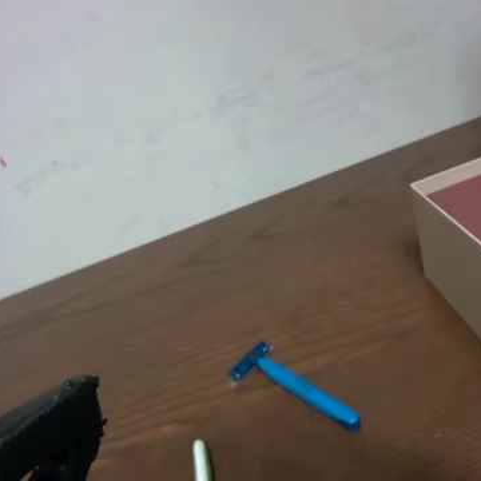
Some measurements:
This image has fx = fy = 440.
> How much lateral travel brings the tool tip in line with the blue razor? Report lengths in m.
For the blue razor: 0.023 meters to the right.
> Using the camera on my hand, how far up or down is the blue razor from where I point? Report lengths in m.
Go 0.150 meters down.
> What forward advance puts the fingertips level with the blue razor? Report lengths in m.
0.135 meters from the fingertips.
